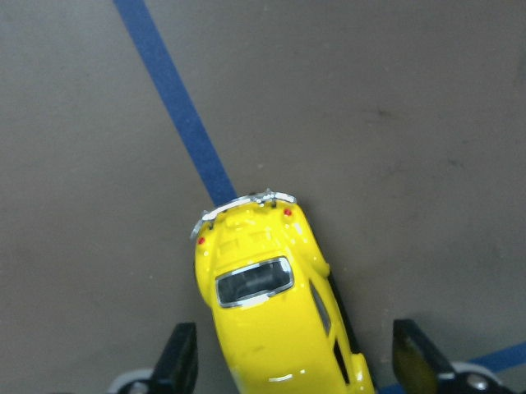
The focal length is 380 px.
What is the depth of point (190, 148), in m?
0.15
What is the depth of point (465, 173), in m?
0.14
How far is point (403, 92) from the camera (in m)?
0.14
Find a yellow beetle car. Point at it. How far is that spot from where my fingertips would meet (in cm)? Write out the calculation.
Where the fingertips would meet: pixel (293, 337), depth ~ 16.0 cm
Yellow beetle car: pixel (261, 268), depth ~ 12.1 cm
Ahead = object depth - fingertip depth = 12.1 - 16.0 = -3.9 cm
Right of the fingertips ~ -1.3 cm
Down from the fingertips ~ -3.6 cm
Distance = sqrt(ahead**2 + right**2 + down**2) = sqrt((-3.9)**2 + (-1.3)**2 + (-3.6)**2) = 5.5 cm
